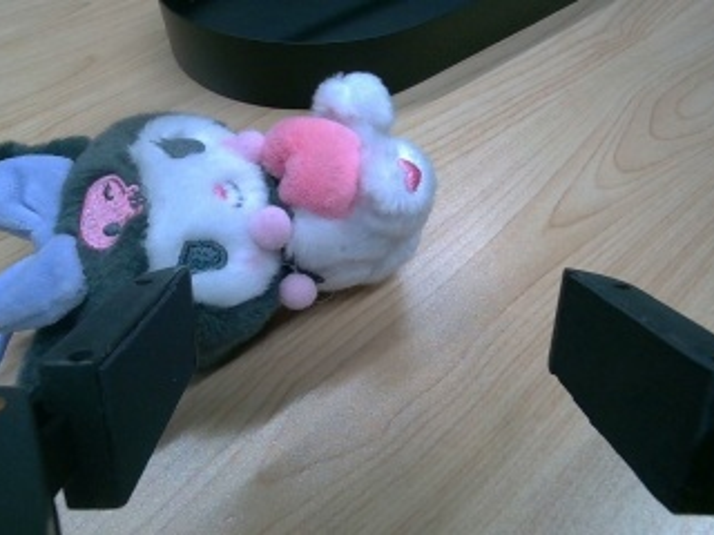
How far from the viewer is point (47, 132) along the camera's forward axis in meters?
0.202

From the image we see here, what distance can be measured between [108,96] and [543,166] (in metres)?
0.195

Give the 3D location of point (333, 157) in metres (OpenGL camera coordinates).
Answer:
(-0.006, 0.027, -0.119)

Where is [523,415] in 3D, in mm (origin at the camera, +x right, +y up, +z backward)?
(45, -40, -133)

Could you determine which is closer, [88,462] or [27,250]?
[88,462]

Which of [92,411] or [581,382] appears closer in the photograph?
[92,411]

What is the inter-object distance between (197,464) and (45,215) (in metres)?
0.074

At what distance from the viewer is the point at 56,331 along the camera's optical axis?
108 mm

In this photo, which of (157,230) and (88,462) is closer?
(88,462)

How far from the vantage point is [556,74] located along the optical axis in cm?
23.6

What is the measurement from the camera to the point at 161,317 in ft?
0.264

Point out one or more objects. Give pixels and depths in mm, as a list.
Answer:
- plush keychain (213, 210): 114 mm

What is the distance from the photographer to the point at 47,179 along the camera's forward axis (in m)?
0.121

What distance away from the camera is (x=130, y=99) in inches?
8.59

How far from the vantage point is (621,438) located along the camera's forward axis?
7.7 centimetres

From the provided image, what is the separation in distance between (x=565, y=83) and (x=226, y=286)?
0.648 feet

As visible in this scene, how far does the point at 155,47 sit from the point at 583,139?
0.695 feet

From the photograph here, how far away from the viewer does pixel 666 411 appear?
68 millimetres
